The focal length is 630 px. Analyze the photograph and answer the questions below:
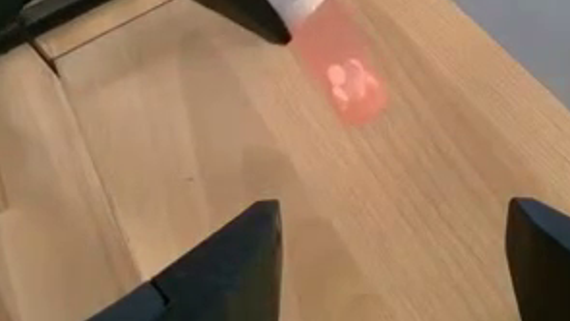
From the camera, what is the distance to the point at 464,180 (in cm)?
26.1

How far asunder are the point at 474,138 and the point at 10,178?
38.6 cm

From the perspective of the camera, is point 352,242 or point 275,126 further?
point 275,126

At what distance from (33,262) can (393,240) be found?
1.020ft

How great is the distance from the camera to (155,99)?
0.33m

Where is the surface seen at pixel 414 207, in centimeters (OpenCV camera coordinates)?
(5.5, 2.0, 25.9)

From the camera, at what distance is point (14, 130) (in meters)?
0.54

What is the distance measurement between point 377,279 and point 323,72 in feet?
0.36

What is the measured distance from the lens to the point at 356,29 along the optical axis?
319 mm

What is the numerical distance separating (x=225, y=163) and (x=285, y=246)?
5.3cm

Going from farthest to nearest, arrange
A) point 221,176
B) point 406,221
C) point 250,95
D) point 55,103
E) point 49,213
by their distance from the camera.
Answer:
point 55,103 > point 49,213 > point 250,95 > point 221,176 > point 406,221

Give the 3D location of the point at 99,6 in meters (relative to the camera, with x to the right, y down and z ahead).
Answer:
(-0.175, -0.147, 0.605)

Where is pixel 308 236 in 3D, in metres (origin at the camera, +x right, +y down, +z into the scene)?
(0.010, 0.031, 0.264)

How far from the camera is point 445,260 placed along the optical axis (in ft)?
0.80

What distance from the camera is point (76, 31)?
1.946ft

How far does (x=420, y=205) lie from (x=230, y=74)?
122 mm

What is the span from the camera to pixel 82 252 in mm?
463

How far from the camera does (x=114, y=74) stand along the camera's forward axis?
0.34m

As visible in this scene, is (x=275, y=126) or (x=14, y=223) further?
(x=14, y=223)

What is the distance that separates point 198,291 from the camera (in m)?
0.07

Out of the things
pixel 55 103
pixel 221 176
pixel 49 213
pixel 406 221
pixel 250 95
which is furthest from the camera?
pixel 55 103

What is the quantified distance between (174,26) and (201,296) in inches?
11.73
